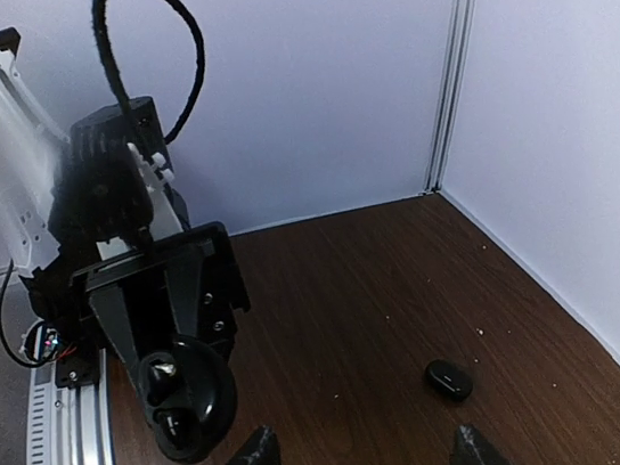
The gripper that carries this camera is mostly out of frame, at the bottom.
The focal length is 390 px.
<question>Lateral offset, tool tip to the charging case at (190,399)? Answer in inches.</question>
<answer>About 2.6 in left, I think.</answer>
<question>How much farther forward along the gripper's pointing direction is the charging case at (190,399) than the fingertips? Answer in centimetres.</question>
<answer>2.9 cm more.</answer>
